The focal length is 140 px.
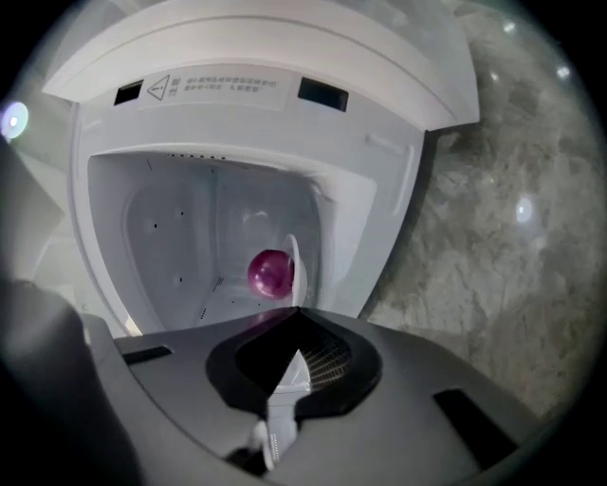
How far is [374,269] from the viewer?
0.296ft

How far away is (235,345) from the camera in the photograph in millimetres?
56

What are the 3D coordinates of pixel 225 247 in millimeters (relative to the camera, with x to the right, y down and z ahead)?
(-190, 14, 324)

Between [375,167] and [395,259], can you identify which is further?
[395,259]

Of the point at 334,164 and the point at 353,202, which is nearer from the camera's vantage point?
the point at 334,164

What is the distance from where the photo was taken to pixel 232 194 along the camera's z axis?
0.941 feet

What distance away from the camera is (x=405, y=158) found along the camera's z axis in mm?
64

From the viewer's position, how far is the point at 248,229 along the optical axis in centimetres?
31.9

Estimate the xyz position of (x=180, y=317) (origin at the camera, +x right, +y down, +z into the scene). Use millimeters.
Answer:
(-232, 144, 203)

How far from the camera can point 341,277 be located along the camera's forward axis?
9.4cm

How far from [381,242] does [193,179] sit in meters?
0.301

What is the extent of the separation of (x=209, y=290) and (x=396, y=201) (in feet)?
1.298

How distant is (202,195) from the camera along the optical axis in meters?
0.244

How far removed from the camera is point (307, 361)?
0.305 feet

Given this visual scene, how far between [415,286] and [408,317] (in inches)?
0.93

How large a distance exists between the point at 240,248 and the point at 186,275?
0.444 ft

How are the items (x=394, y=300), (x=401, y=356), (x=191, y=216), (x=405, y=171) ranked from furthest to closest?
(x=191, y=216) → (x=394, y=300) → (x=405, y=171) → (x=401, y=356)
